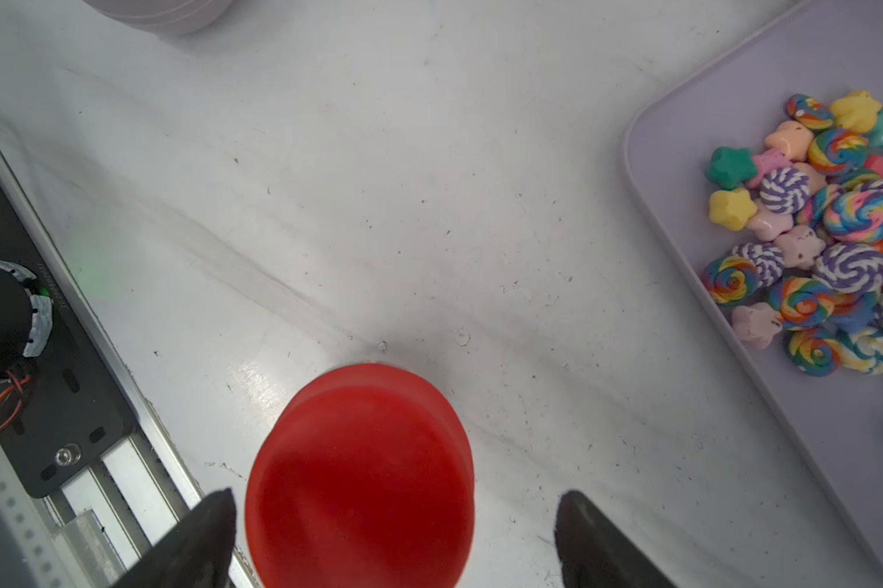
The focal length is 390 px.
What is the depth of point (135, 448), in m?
0.240
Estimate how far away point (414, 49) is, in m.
0.255
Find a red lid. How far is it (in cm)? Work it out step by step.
Location: (358, 504)
Edges: (245, 501), (474, 501)
Span in the image = 474 − 245 = 229 px
True span ≈ 6.3 cm
Distance from the camera = focal length × true span ÷ span in the image = 390 × 6.3 ÷ 229 = 10.7 cm
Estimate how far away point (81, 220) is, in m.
0.253
